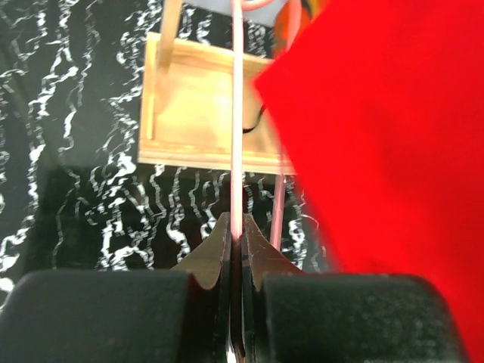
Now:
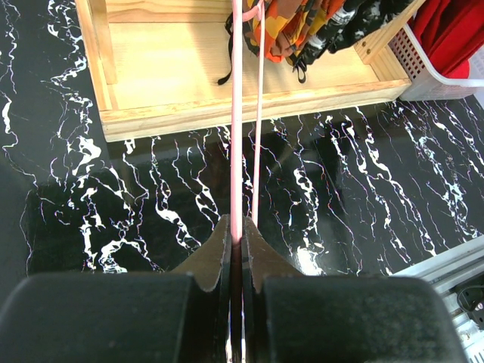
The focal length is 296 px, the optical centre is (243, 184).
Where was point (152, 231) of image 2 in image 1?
[160, 246]
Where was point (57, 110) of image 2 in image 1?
[108, 126]
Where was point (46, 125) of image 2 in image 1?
[96, 137]
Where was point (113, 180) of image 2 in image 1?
[138, 195]
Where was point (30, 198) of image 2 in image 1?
[70, 196]
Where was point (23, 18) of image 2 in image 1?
[100, 44]
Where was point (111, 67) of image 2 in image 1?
[161, 102]
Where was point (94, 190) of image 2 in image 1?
[123, 200]
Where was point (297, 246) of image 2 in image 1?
hidden
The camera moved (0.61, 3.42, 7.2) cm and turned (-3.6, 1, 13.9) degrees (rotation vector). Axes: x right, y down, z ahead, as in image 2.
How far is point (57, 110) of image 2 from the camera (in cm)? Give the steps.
In image 1: (108, 126)
Lens distortion: small
Without the rotation = (108, 126) rotated by (3.6, -1, -13.9) degrees = (88, 142)
Parallax in y = 142 - 110 = 32 px
Pixels from centre = 142 - 184 = -42 px
Depth = (focal length * move down - pixels from centre * move ahead) / parallax = (296 * 3.42 - (-42) * 7.2) / 32 = (1012.32 - (-302.4)) / 32 = 1314.72 / 32 = 41.1 cm
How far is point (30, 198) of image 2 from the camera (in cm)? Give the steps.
In image 1: (70, 196)
Lens distortion: small
Without the rotation = (70, 196) rotated by (3.6, -1, -13.9) degrees = (70, 220)
Parallax in x = 70 - 30 = 40 px
Pixels from centre = 70 - 243 = -173 px
Depth = (focal length * move right - pixels from centre * move ahead) / parallax = (296 * 0.61 - (-173) * 7.2) / 40 = (180.56 - (-1245.6)) / 40 = 1426.16 / 40 = 35.7 cm
